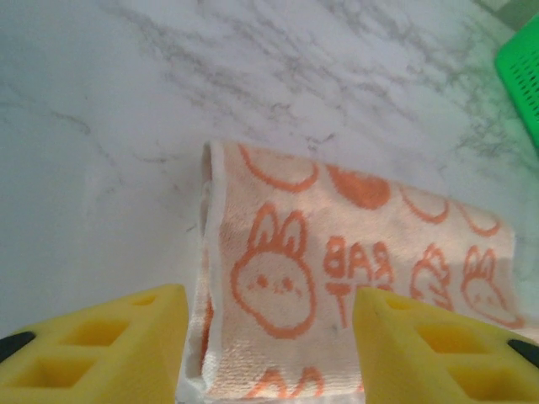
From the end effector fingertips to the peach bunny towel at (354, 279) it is 105 millimetres.
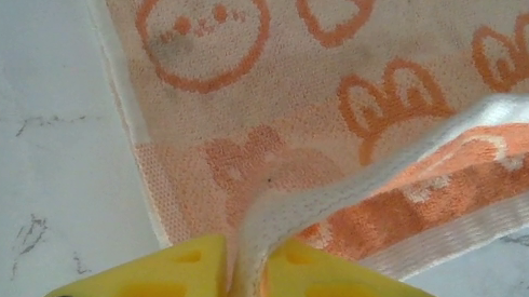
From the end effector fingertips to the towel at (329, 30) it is 102 millimetres.
